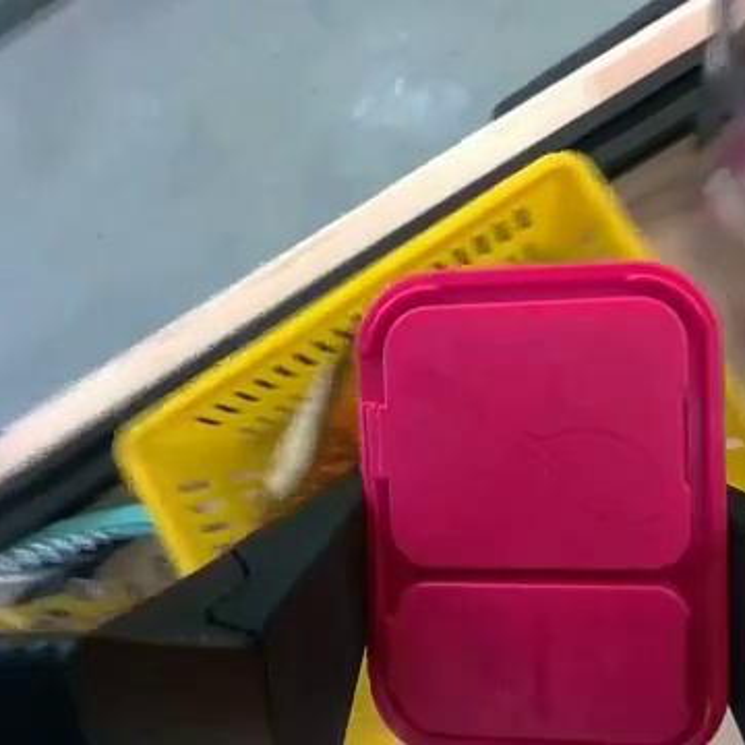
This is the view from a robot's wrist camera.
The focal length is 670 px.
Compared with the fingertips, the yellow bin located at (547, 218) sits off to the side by 13 mm to the right.
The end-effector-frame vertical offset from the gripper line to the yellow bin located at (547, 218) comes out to 32 mm up.
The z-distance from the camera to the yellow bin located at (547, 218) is 202 mm.
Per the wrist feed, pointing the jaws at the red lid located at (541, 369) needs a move up.
